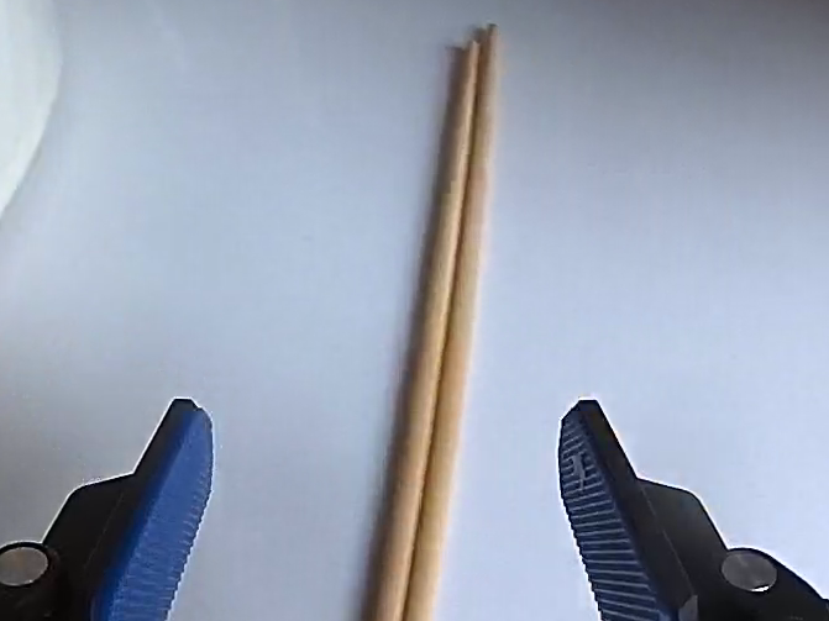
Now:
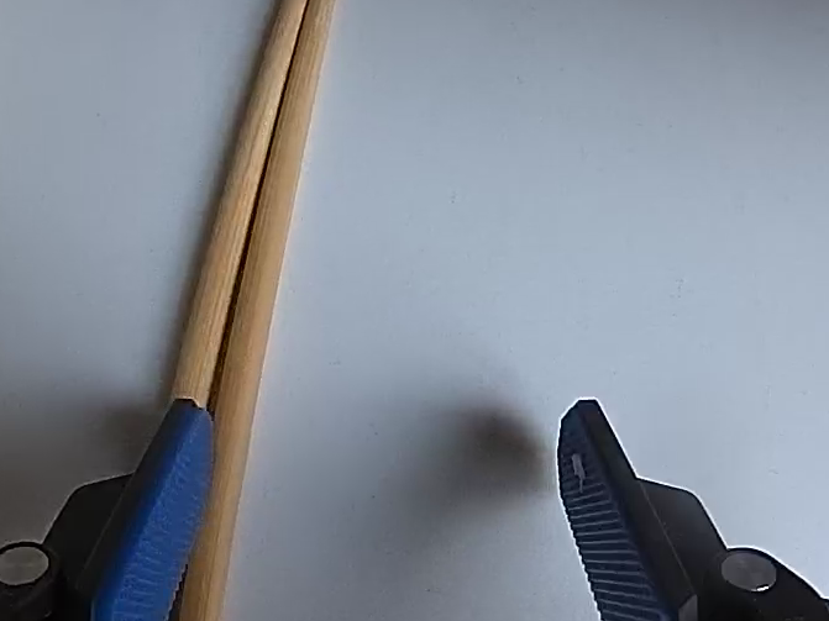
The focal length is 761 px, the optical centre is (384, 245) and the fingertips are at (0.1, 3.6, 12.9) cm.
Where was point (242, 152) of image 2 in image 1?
[436, 269]
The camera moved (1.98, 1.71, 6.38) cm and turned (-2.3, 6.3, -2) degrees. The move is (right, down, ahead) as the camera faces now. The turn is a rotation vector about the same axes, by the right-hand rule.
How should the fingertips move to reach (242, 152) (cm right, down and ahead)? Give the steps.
Match in image 1: (436, 269)
Lens distortion: small
Without the rotation = (436, 269) rotated by (2.3, -6.3, 2) degrees = (352, 239)
Parallax in x = 352 − 242 = 110 px
Pixels from centre = 352 − 384 = -32 px
Depth = (focal length × move right − pixels from centre × move ahead) / parallax = (761 × 1.98 − (-32) × 6.38) / 110 = (1506.78 − (-204.16)) / 110 = 1710.94 / 110 = 15.6 cm
Right of the camera = (x − centre x) × depth / focal length = (242 − 384) × 15.6 / 761 = -2.9 cm
Down from the camera = (y − centre y) × depth / focal length = (152 − 245) × 15.6 / 761 = -1.9 cm
Offset = (right, down, depth) − fingertips = (-2.9, -1.9, 15.6) − (0.1, 3.6, 12.9) = (-3.0, -5.5, 2.7) cm
Between the fingers? no
